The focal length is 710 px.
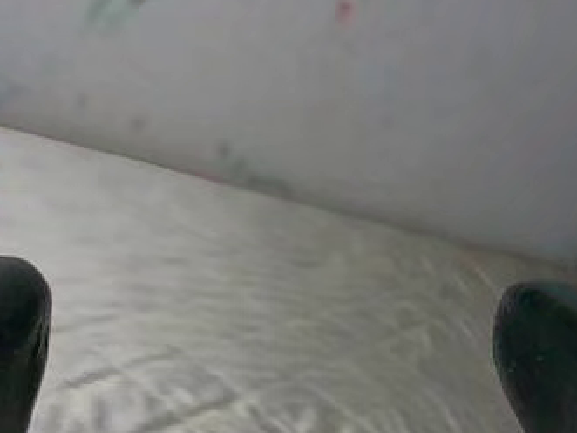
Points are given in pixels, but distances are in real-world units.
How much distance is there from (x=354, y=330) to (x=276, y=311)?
11.9 cm

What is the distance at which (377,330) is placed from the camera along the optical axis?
1.050m

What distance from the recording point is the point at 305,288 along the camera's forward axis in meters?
1.107

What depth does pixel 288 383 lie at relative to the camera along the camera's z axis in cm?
84.3

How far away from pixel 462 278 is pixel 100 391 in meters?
0.837

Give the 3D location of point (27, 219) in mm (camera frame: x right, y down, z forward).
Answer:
(-391, 4, 1025)

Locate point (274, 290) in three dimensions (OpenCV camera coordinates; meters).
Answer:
(-0.022, 0.113, 1.064)

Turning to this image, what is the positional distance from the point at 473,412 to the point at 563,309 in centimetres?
89.0

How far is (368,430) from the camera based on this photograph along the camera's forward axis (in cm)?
80.8

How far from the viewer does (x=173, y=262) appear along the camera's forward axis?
41.13 inches

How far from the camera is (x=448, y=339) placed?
1.101 meters

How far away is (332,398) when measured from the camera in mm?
842

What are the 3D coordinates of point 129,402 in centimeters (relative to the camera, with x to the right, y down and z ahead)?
(-16.6, 19.4, 71.5)

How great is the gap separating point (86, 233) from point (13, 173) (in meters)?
0.221

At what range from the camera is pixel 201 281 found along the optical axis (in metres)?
1.019

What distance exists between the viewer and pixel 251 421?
0.751 meters
